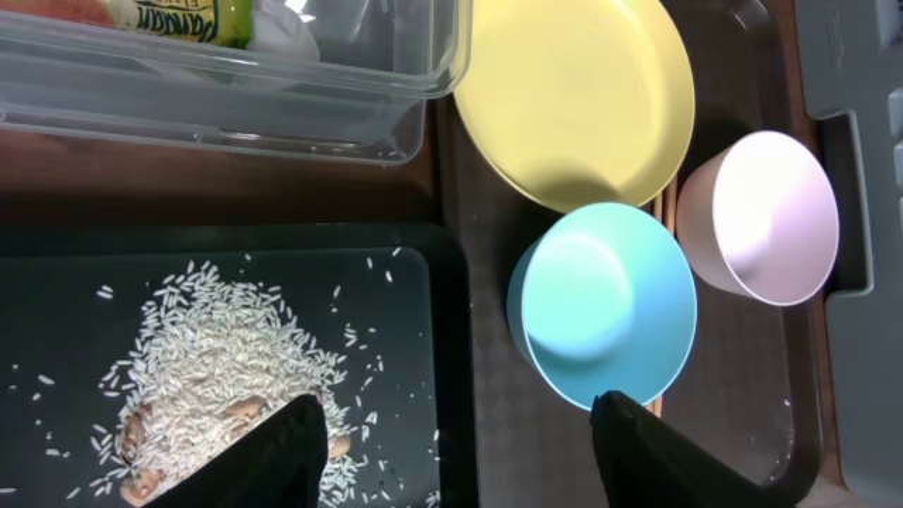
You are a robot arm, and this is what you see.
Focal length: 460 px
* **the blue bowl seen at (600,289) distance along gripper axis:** 19.4 cm
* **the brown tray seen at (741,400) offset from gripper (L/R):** right 21.9 cm
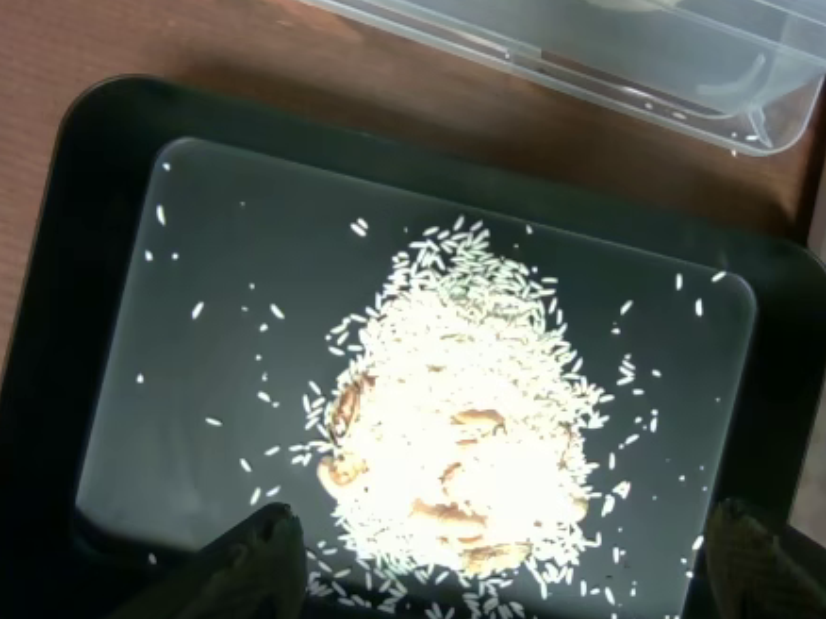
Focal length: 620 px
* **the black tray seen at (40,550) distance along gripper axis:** 9.0 cm
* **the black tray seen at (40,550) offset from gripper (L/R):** left 16.8 cm
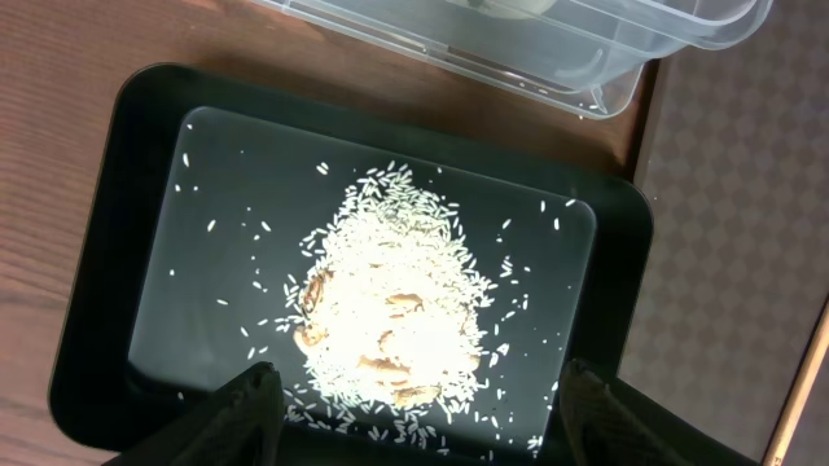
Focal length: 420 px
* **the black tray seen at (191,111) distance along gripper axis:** 16.7 cm
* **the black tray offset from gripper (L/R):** left 12.5 cm
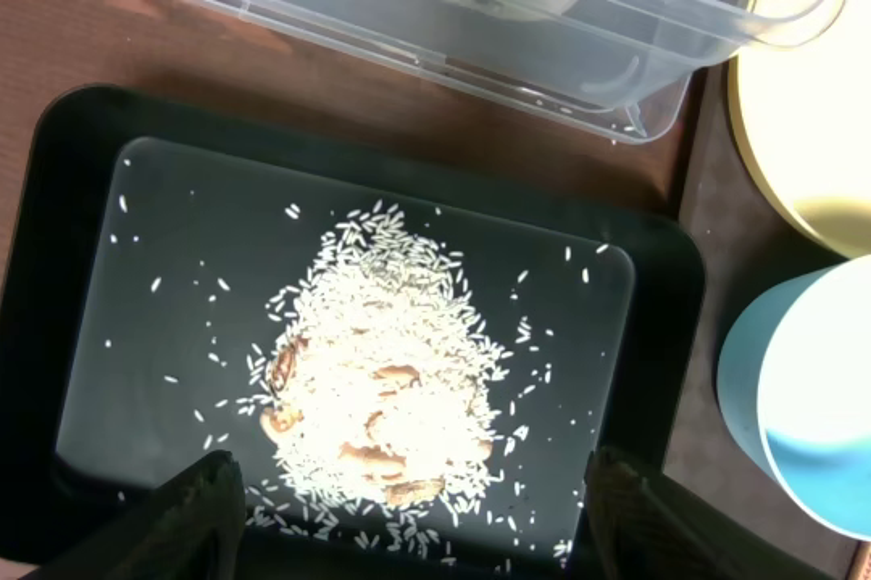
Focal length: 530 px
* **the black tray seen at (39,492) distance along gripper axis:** 9.5 cm
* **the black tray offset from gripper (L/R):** left 16.3 cm
